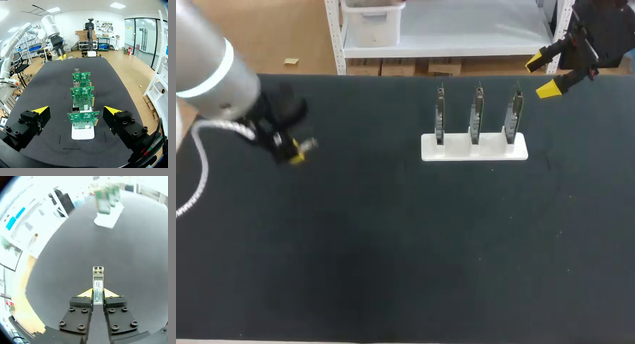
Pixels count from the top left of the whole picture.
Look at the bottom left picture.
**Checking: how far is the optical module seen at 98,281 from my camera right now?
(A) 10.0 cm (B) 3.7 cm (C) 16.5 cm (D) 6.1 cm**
A

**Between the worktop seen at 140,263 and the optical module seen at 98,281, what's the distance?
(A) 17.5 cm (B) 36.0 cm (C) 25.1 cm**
A

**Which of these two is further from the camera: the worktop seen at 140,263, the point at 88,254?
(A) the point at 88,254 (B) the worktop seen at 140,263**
A

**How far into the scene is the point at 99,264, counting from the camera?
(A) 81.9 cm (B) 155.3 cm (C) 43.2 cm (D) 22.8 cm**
D

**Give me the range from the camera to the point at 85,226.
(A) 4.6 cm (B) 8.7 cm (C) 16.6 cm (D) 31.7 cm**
D

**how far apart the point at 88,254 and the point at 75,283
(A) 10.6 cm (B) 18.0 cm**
A

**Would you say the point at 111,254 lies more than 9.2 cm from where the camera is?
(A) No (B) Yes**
B

